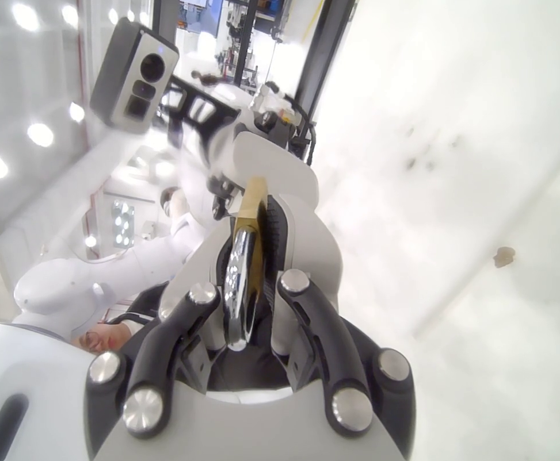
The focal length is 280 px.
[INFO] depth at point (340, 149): 42cm.
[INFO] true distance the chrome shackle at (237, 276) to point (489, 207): 18cm.
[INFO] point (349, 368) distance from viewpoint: 7cm.
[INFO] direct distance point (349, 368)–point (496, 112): 21cm.
